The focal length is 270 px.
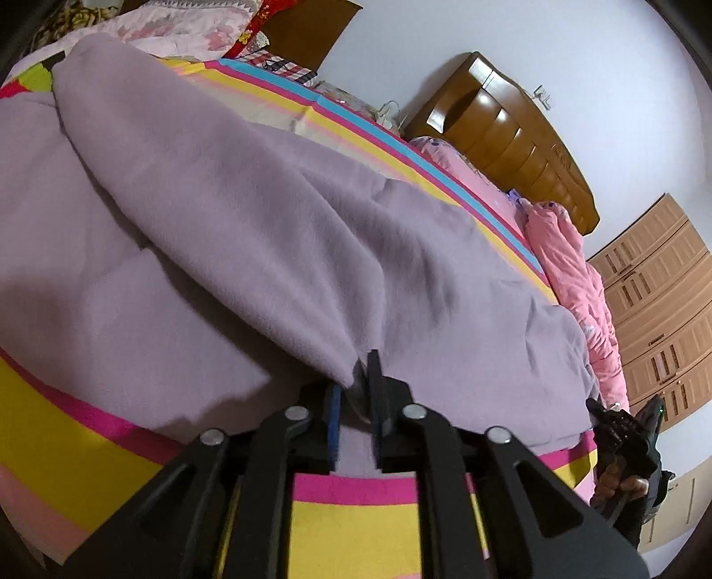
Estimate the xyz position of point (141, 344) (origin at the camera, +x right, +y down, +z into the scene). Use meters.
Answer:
(-0.088, 0.021, 0.087)

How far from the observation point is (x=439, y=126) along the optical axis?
48.53 inches

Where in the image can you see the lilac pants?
(267, 232)

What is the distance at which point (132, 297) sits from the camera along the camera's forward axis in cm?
9.1

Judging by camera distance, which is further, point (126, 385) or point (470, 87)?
point (470, 87)

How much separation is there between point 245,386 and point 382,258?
116 millimetres

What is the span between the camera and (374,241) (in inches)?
7.07

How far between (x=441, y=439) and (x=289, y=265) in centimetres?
10.1

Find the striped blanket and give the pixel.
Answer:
(80,450)

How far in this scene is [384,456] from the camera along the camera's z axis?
0.07 meters

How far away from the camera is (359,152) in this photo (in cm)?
30.2

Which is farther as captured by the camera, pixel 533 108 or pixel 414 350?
pixel 533 108

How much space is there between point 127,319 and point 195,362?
3.6 centimetres

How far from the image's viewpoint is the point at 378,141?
36.3 cm

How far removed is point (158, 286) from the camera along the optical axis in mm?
100

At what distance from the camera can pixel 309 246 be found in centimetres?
13.9

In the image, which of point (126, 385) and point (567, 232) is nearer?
point (126, 385)

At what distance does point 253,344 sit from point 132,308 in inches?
2.30

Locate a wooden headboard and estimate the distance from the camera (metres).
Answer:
(512, 134), 1.205 metres

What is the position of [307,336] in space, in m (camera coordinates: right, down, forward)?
(-0.019, 0.017, 0.110)
